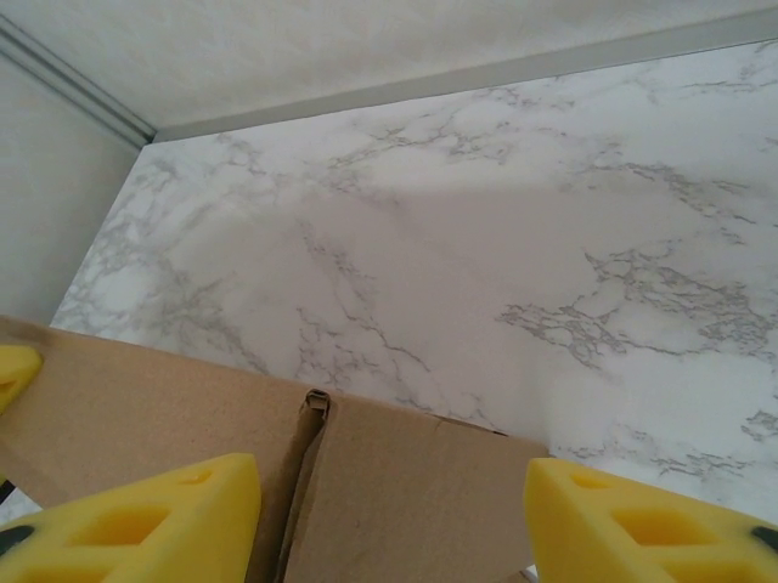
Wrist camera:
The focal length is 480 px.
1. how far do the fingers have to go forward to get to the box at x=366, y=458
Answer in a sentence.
To be level with the box at x=366, y=458, the gripper must still advance 18 mm.
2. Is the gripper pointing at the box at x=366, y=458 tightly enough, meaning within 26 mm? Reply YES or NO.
YES.
